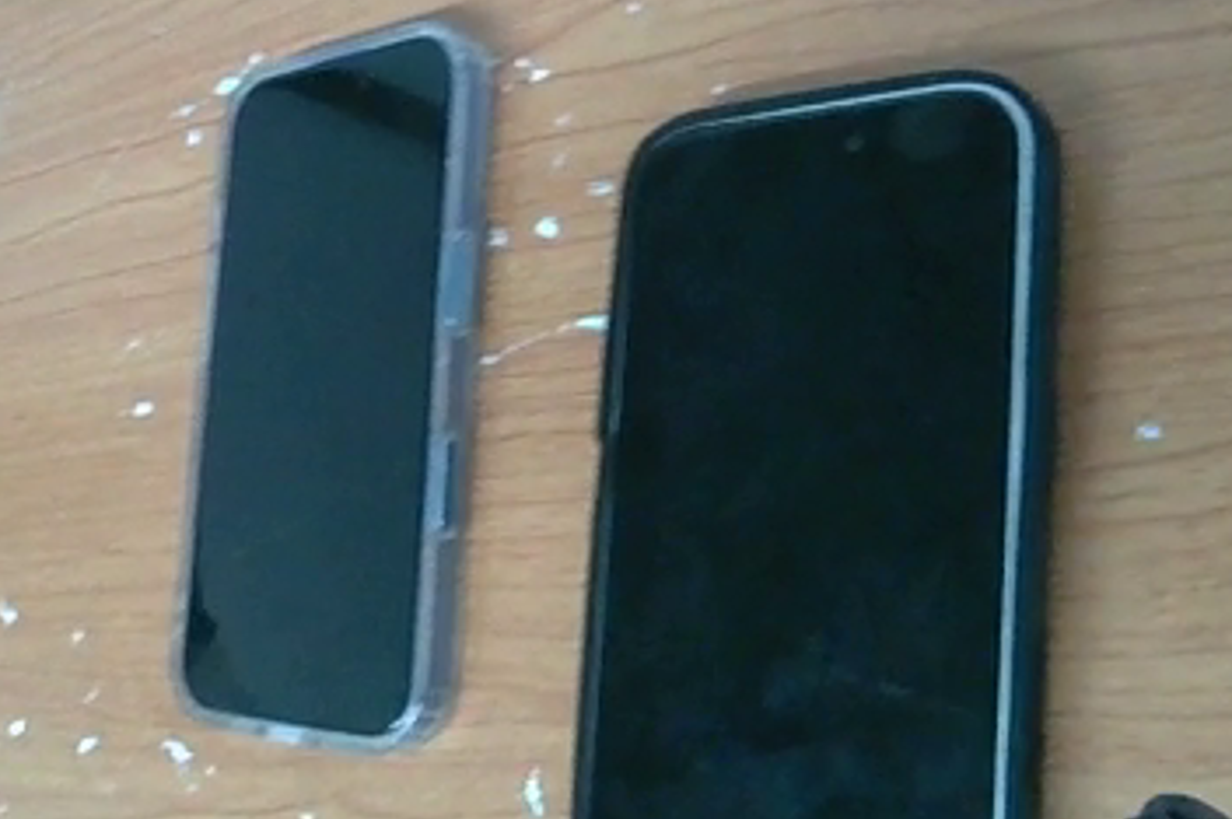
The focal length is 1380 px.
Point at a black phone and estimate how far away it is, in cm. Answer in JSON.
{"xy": [817, 614], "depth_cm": 21.2}
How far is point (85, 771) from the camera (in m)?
0.34
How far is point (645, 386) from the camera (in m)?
0.24
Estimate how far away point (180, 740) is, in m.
0.32
